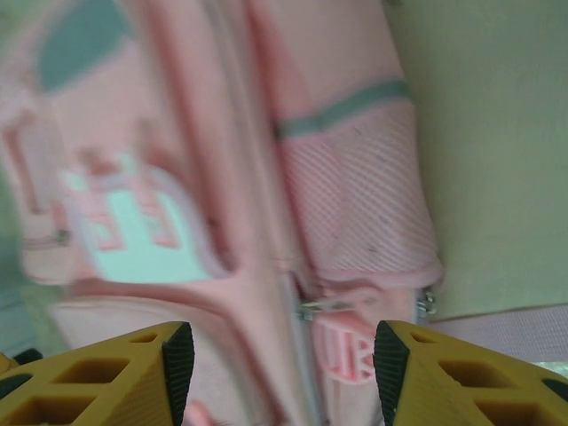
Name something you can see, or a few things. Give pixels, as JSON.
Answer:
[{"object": "metal zip puller", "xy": [333, 304]}, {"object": "mesh side pocket", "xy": [355, 214]}]

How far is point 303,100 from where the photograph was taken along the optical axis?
0.149 meters

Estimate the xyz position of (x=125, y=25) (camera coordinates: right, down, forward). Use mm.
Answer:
(-74, -87, 159)

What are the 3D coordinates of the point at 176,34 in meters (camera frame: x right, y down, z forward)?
(-0.049, -0.080, 0.154)

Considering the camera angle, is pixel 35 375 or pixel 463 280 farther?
pixel 463 280

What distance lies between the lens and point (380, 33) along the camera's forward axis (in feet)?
0.464

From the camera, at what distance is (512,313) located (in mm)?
170

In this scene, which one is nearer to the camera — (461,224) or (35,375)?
(35,375)

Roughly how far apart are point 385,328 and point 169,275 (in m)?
0.133

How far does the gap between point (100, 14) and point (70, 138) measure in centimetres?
7.5

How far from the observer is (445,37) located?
0.163 meters

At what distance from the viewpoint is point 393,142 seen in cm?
14.1

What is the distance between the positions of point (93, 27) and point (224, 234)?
12.5 centimetres

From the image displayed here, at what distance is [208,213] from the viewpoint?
165 mm

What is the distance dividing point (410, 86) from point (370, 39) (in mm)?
47

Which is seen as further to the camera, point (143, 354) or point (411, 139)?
point (411, 139)

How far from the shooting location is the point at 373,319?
0.522ft

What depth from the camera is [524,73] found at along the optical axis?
149 mm
